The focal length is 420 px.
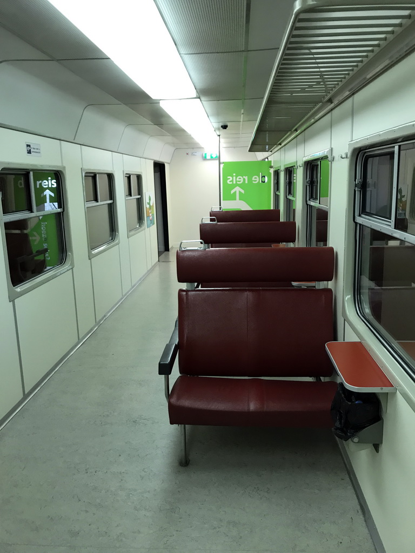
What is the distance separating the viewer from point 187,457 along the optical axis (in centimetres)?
275

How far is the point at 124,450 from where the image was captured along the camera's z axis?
288cm

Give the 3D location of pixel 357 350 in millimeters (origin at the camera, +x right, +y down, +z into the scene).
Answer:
(806, 395, 2266)

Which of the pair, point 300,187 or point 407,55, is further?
point 300,187

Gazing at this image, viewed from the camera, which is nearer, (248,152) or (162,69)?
(162,69)

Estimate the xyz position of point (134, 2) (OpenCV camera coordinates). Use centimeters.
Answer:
(-35, -129, 200)

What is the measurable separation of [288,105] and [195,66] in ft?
2.53

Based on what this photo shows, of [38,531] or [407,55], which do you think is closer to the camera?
[407,55]

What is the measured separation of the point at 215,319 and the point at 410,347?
4.22 feet

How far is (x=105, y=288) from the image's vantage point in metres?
5.77

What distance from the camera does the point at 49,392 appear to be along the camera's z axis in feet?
12.2

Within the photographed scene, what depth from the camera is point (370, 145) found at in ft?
7.36

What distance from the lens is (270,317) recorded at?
9.52ft

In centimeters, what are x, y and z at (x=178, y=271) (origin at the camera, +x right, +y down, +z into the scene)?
(-20, -4, 293)

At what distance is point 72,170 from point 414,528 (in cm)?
430

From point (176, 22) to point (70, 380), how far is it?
3.07 meters

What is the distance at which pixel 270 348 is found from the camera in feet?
9.55

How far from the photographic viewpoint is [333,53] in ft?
6.02

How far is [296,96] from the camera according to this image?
115 inches

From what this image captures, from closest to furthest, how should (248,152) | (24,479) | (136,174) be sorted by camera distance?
(24,479) < (136,174) < (248,152)

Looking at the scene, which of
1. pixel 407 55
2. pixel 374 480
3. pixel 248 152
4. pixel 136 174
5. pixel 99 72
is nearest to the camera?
pixel 407 55

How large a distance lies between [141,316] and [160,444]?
302 cm

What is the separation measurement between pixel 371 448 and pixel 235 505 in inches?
32.2
